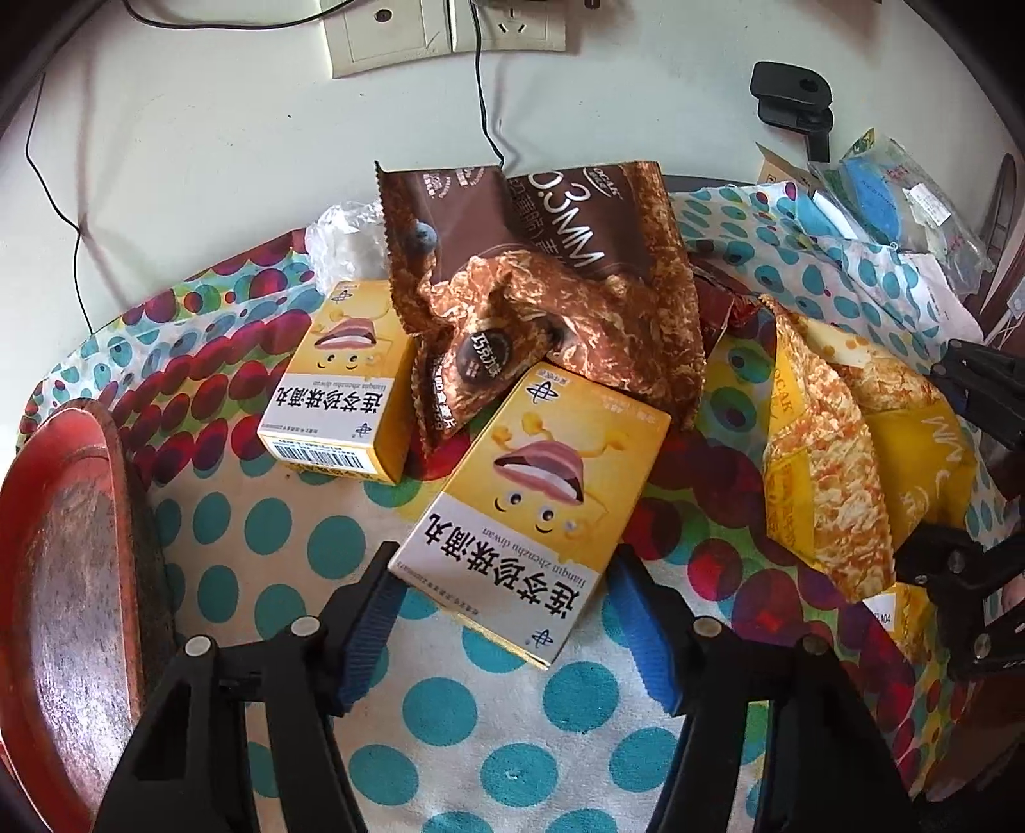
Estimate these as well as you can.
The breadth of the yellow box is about 4.9 centimeters.
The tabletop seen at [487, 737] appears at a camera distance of 9.7 centimeters.
